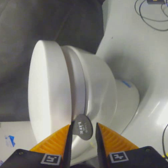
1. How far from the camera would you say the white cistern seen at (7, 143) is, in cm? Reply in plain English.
The z-distance from the camera to the white cistern seen at (7, 143) is 33.3 cm.
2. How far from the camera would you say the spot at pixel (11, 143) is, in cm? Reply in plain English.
The z-distance from the camera to the spot at pixel (11, 143) is 34.5 cm.
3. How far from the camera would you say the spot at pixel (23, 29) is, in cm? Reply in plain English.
The z-distance from the camera to the spot at pixel (23, 29) is 39.2 cm.
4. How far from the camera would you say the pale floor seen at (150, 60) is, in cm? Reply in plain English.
The z-distance from the camera to the pale floor seen at (150, 60) is 33.9 cm.
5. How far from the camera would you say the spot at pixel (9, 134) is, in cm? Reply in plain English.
The z-distance from the camera to the spot at pixel (9, 134) is 38.7 cm.
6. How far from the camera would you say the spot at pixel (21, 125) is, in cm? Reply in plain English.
The z-distance from the camera to the spot at pixel (21, 125) is 46.8 cm.
